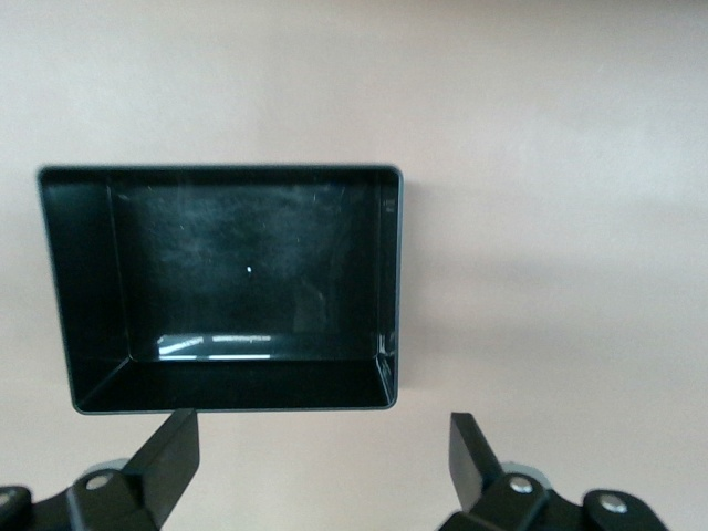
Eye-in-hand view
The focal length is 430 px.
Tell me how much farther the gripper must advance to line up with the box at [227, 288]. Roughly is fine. 33 cm.
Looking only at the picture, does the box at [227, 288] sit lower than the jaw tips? No.
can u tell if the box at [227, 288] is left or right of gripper That's left.
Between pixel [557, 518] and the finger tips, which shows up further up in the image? The finger tips are further up in the image.
